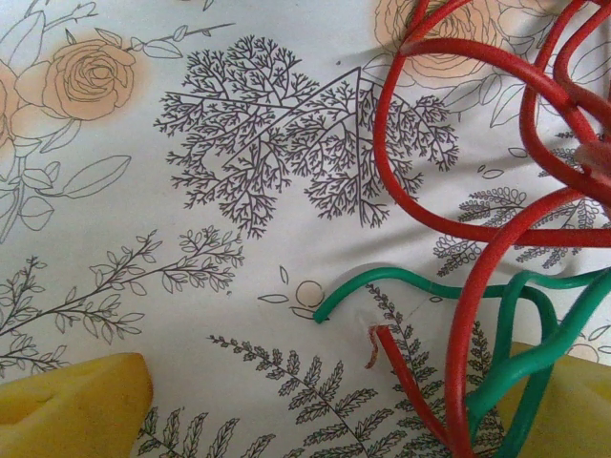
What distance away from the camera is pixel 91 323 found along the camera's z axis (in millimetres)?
97

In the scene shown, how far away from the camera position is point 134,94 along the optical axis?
10.8 cm

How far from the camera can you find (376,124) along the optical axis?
106mm

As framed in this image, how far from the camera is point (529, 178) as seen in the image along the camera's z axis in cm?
10.4

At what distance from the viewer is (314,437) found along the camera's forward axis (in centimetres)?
9.2

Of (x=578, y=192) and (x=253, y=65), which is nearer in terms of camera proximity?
(x=578, y=192)

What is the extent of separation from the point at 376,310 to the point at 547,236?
0.044 m

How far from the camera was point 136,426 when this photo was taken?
90 mm

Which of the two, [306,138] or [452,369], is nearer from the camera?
[452,369]

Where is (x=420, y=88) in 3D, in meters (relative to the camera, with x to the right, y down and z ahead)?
(0.033, -0.042, 0.109)

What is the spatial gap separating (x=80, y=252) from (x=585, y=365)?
123mm

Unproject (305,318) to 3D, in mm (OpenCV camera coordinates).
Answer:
(-1, 23, 97)

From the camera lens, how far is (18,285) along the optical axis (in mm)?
98

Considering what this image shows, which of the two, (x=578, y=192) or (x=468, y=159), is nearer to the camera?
(x=578, y=192)

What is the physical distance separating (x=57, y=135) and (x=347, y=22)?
0.091m

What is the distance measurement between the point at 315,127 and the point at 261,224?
3.2cm

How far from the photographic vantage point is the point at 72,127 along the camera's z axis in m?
0.106
